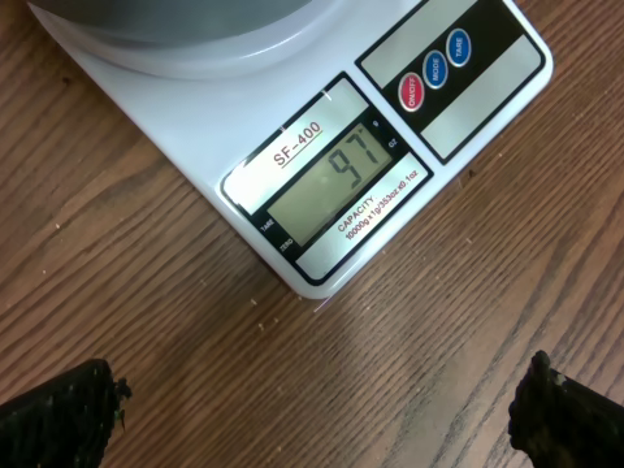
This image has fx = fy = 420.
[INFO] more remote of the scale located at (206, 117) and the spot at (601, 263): spot at (601, 263)
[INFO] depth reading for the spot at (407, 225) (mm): 185
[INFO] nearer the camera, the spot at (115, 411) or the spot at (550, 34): spot at (115, 411)
